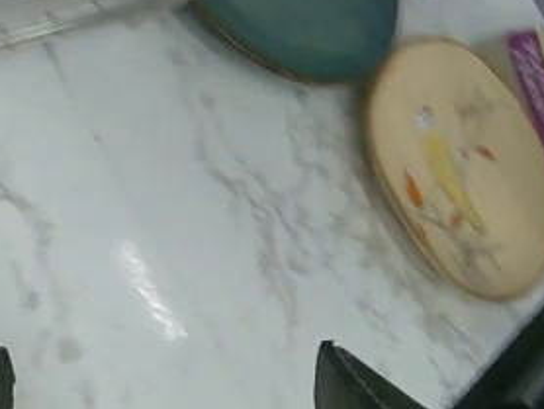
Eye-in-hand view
<question>In this picture, how far from the camera is the point at (x=65, y=79)? No need to be exact. Answer in a sentence.</question>
<answer>Seen from the camera, the point at (x=65, y=79) lies at a depth of 16 inches.</answer>
<question>From the camera's point of view, which is nearer: the point at (x=515, y=45) or the point at (x=122, y=65)? Answer in a sentence.</question>
<answer>Weighing the point at (x=515, y=45) against the point at (x=122, y=65) for camera distance, the nearer is the point at (x=122, y=65).</answer>
<question>Is the point at (x=32, y=364) nearer to the point the photo was taken from than the point at (x=198, y=8)?</question>
<answer>Yep.</answer>
<question>Depth reading at the point at (x=108, y=181)? No need to be exact. Answer in a sentence.</question>
<answer>The distance from the camera to the point at (x=108, y=181) comes out to 16 inches.</answer>
